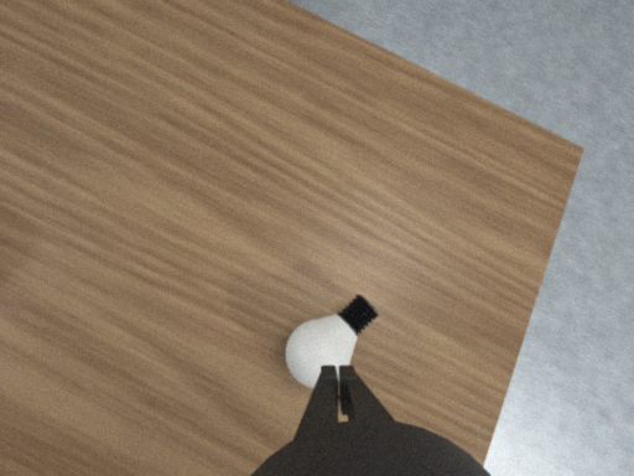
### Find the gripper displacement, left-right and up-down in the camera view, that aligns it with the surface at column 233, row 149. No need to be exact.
Left 9 cm and up 16 cm.

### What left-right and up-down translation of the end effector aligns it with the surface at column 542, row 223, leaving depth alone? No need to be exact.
Right 23 cm and up 9 cm.

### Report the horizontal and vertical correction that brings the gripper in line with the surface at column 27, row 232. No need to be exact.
Left 27 cm and up 8 cm.

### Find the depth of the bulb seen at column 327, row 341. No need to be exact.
25 cm.

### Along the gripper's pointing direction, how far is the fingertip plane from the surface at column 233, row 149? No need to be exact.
18 cm.

